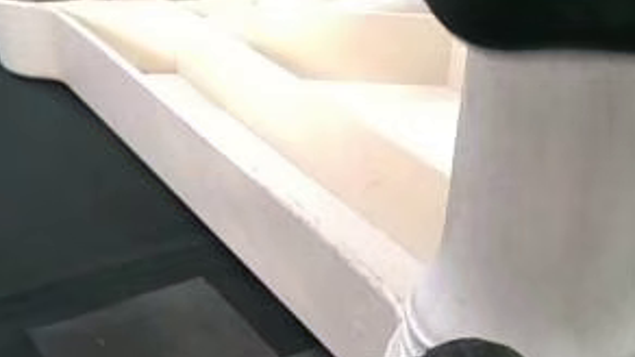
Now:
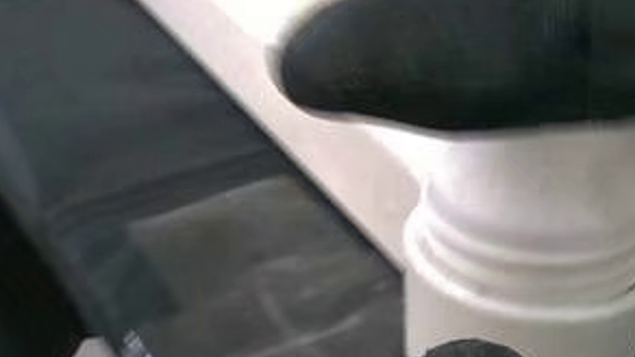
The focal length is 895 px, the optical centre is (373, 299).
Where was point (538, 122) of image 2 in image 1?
moved
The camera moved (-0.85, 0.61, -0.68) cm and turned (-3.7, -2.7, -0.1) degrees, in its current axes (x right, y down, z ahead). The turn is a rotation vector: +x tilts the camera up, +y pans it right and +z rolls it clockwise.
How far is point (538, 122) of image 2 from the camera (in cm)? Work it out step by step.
In image 1: it moved, so can't triangulate
Depth by eye: about 13.6 cm
